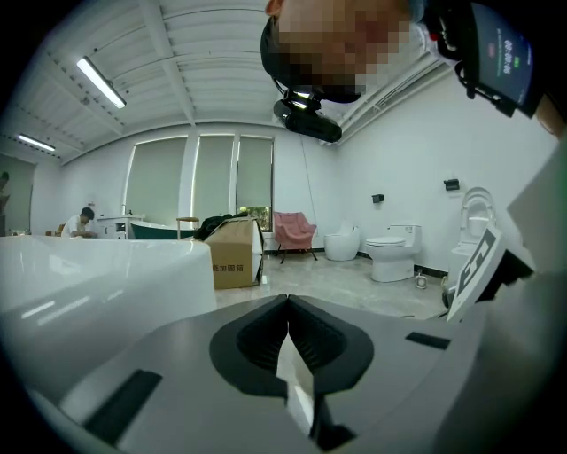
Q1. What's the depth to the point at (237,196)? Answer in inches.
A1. Maybe 103.6 inches.

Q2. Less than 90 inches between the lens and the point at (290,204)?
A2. nope

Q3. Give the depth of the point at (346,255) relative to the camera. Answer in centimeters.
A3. Looks like 211.0 centimeters.

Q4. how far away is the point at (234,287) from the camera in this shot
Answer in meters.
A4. Close to 1.147 meters.

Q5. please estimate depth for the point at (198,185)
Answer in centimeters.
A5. It's roughly 237.0 centimeters from the lens.

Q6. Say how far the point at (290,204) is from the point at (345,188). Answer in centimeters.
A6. I get 130.1 centimeters.

